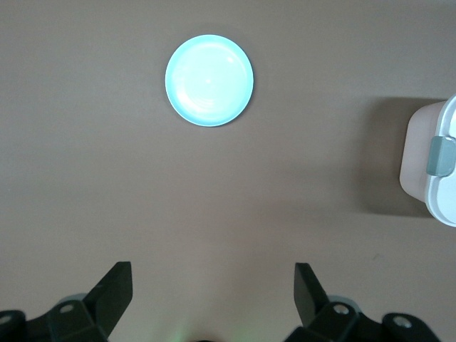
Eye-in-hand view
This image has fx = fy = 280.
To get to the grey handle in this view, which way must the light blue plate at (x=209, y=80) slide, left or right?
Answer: right
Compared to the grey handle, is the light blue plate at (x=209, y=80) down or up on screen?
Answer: up
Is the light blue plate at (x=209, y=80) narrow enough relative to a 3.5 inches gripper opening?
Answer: no
